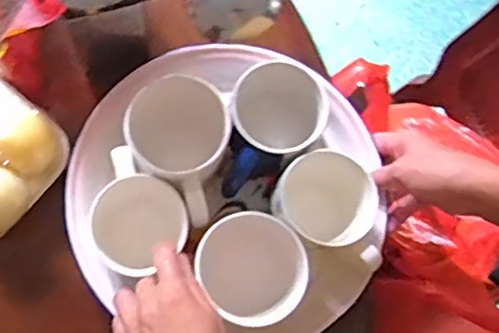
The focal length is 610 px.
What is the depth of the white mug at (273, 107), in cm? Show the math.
Opposite edges: (229, 104), (328, 105)
True size ≈ 9.1 cm
Apparent size = sqrt((328 - 229)^2 + (105 - 104)^2) = 99 px
Depth = focal length * true size / apparent size = 610 * 9.1 / 99 = 56.1 cm
